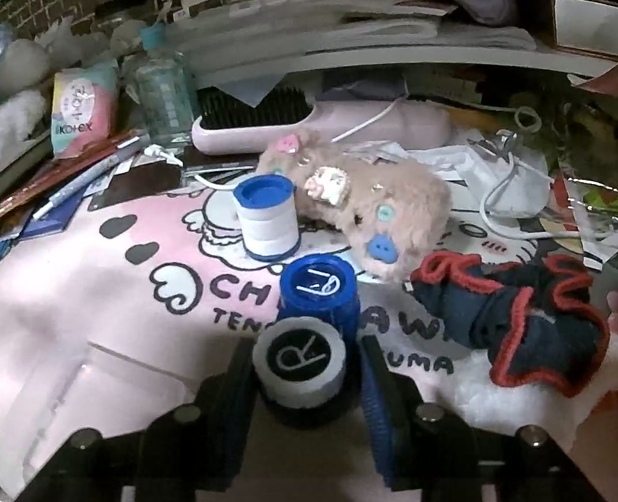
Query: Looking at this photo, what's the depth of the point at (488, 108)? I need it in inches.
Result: ~10.8 inches
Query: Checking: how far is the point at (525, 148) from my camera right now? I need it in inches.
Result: ~9.0 inches
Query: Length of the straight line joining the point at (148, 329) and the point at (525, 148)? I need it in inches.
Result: ~11.0 inches
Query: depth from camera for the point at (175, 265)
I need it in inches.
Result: ~7.2 inches
